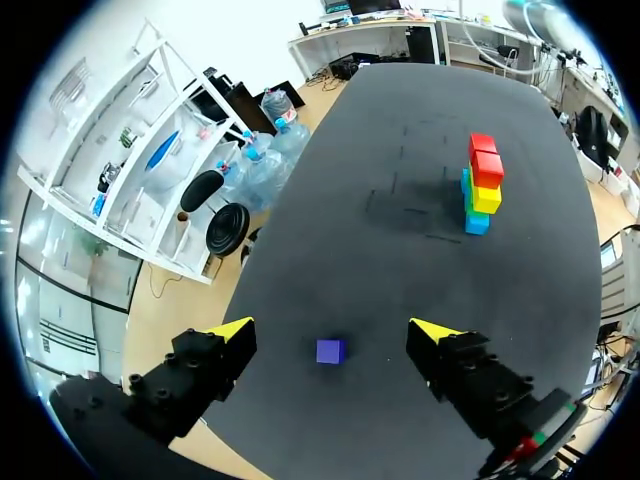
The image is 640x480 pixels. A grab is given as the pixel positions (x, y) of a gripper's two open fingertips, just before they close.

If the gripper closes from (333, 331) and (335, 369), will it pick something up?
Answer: Yes

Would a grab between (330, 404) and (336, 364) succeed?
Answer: No

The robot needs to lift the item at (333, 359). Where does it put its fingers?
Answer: [[315, 349], [353, 351]]

